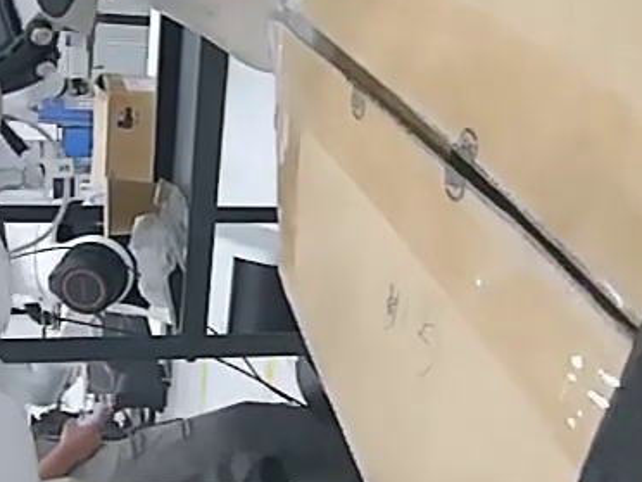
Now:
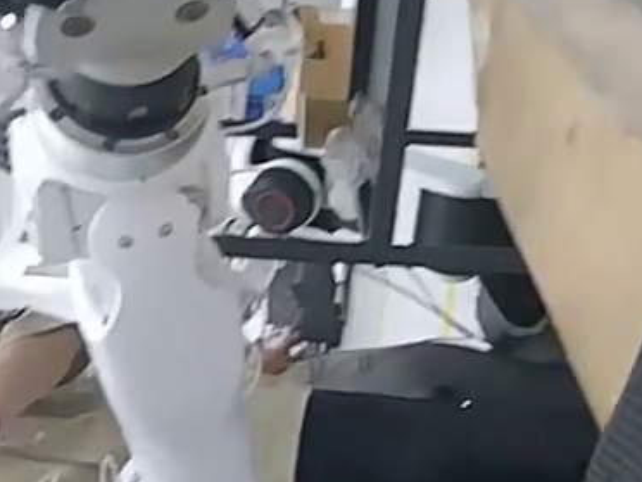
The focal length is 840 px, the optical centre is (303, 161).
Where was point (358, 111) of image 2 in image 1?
[163, 197]
